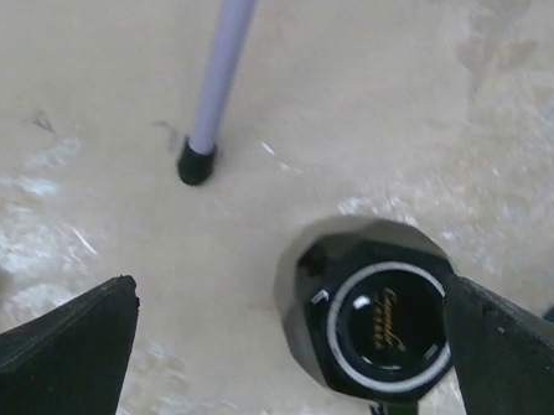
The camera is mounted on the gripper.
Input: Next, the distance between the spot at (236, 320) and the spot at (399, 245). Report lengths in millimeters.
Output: 133 mm
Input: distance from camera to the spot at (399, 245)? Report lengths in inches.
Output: 8 in
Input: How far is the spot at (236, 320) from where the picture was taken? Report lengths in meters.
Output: 0.30 m
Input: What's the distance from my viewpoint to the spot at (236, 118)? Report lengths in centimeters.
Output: 30 cm
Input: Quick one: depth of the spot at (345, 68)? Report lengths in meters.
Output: 0.31 m
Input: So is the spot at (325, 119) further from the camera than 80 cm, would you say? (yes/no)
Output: No
